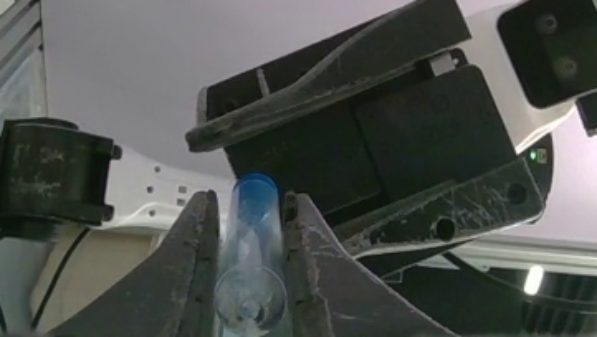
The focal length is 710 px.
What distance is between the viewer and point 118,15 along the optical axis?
2.586ft

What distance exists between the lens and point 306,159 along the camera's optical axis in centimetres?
25.6

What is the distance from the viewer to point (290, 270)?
9.9cm

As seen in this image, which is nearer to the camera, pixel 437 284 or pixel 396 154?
pixel 396 154

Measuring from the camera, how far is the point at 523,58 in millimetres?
279

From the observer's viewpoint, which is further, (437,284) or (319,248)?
(437,284)

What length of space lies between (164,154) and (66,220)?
39.0 cm

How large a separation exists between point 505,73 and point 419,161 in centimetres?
5.4

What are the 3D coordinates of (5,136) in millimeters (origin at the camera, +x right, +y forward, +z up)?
(-209, 494, 23)

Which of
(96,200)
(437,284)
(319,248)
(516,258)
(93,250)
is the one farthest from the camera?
(437,284)

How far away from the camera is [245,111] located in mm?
208

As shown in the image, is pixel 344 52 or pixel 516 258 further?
pixel 516 258

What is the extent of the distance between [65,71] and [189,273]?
2.581 ft

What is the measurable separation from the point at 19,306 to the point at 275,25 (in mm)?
438

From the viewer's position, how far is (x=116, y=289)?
0.302ft

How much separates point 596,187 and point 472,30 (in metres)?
0.706

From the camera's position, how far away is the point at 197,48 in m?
0.811

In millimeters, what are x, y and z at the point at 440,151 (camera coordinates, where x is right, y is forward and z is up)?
(51, 259, 7)

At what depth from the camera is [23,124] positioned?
0.500m

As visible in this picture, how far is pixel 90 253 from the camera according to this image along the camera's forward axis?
847 mm

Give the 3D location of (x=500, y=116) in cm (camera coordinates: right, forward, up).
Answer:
(7.3, 26.2, 1.9)

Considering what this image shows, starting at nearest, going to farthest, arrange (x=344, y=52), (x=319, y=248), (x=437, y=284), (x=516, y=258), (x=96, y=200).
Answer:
1. (x=319, y=248)
2. (x=344, y=52)
3. (x=96, y=200)
4. (x=516, y=258)
5. (x=437, y=284)

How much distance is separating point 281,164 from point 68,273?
66.5 centimetres
